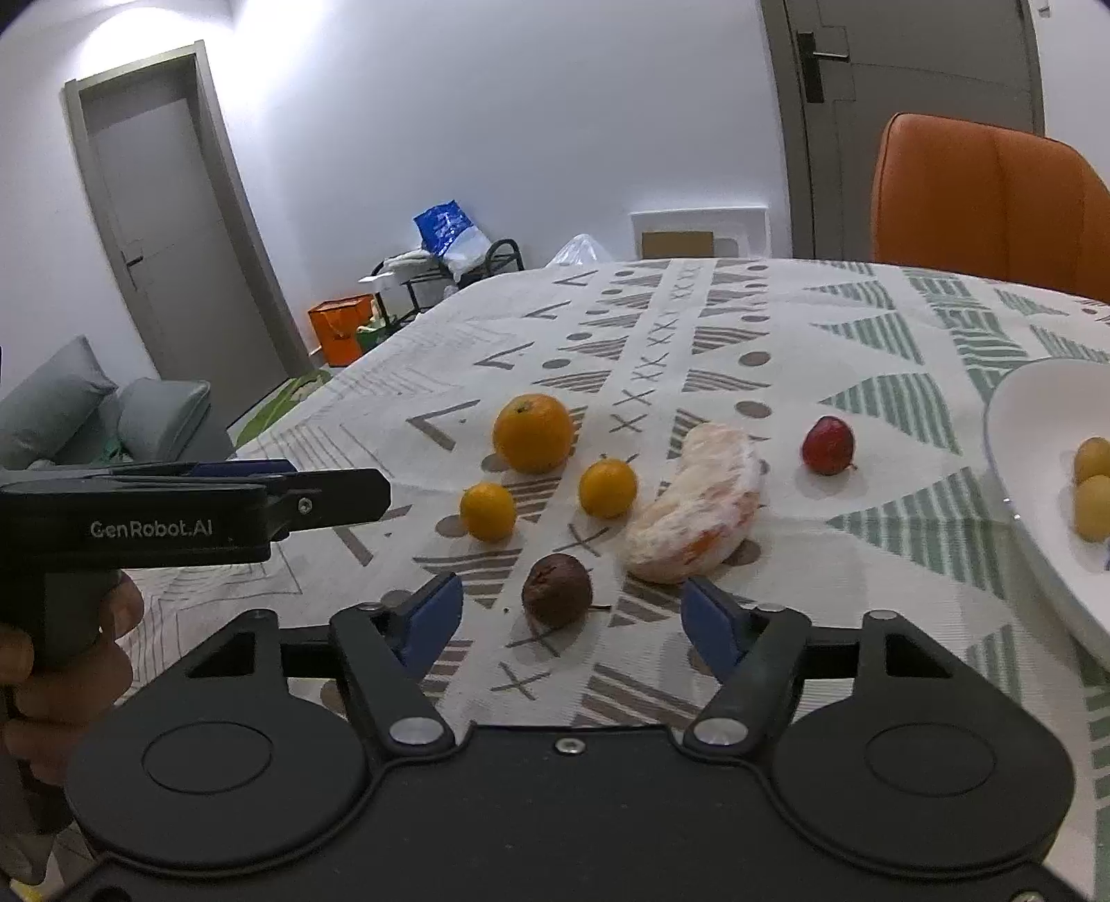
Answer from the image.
1. To bring the small red round fruit at (830, 443) to the dark brownish round fruit at (556, 593), should the robot move it toward the left or the right side of the image?
Left.
2. Where is the dark brownish round fruit at (556, 593) vertically in the frame compared to the small red round fruit at (830, 443), up or down?
Down.
3. In terms of width, is the dark brownish round fruit at (556, 593) larger than 1.4 inches? Reply YES or NO.
NO.
